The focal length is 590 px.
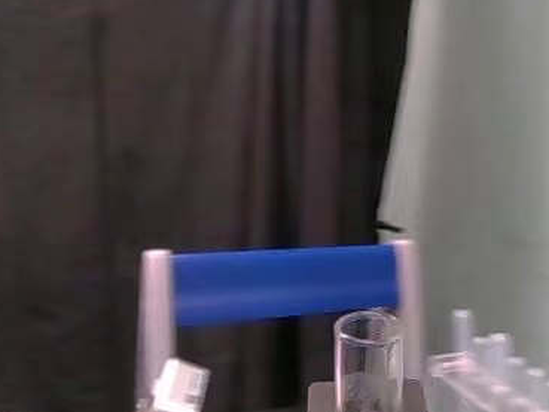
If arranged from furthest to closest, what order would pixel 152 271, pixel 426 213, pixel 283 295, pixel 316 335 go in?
pixel 426 213
pixel 316 335
pixel 283 295
pixel 152 271

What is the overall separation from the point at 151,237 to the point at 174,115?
25.3 cm

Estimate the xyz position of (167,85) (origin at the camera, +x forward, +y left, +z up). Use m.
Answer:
(1.181, 0.211, 0.240)

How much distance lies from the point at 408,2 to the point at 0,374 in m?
1.180

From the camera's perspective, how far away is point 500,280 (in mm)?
1103

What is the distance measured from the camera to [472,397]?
20.91 inches

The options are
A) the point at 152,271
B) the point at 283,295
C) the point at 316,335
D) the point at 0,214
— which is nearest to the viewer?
the point at 152,271

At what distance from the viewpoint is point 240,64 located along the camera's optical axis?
1.160m

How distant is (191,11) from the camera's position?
3.825 feet

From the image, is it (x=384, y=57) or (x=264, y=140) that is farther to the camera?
(x=384, y=57)

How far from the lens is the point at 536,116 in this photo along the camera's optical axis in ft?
3.279

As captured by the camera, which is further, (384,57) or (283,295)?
(384,57)

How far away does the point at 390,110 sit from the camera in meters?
1.293

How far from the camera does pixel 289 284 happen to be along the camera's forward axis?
639mm

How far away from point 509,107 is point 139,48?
2.387 feet

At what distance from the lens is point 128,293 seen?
1237 millimetres

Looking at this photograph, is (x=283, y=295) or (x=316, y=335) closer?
(x=283, y=295)

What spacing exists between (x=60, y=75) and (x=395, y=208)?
87.1 cm

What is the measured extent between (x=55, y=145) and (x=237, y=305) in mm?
723

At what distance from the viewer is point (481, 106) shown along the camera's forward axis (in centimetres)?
117.0

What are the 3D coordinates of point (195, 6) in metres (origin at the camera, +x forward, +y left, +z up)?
(1.165, 0.154, 0.395)

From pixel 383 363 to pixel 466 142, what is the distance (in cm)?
115.7

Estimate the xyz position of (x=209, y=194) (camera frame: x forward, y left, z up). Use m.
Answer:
(1.203, 0.130, 0.025)
